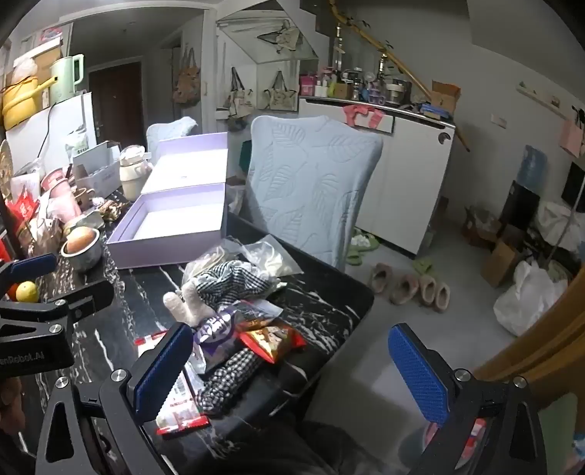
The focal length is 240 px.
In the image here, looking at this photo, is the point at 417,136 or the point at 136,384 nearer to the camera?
the point at 136,384

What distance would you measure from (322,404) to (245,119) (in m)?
2.419

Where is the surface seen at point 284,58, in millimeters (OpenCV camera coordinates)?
(-85, -2062, 2146)

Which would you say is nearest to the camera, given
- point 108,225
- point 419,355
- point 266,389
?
point 419,355

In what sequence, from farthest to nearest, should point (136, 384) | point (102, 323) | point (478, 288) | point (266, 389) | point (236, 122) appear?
point (236, 122), point (478, 288), point (102, 323), point (266, 389), point (136, 384)

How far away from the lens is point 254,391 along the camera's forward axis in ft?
0.698

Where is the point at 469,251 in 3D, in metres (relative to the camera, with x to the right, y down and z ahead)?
(1.647, 0.097, 1.753)

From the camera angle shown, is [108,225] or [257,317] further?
[108,225]

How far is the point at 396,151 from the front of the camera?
1.376 meters

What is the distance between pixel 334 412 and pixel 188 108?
9.218 feet

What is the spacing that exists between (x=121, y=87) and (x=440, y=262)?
467.9 cm

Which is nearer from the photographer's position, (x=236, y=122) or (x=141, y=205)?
(x=141, y=205)

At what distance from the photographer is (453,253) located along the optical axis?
5.594 feet

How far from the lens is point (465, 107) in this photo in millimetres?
1608

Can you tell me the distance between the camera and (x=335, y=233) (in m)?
0.635

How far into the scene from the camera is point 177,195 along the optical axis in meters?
0.527

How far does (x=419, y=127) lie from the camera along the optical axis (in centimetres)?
120.5

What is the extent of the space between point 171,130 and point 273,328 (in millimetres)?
927

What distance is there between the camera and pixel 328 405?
0.782m

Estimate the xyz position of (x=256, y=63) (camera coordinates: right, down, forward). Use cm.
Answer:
(-36.2, -182.0, 196.3)

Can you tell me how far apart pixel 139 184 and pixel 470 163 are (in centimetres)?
262.7

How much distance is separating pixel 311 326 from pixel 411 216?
1.469 meters

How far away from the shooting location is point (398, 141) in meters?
1.331
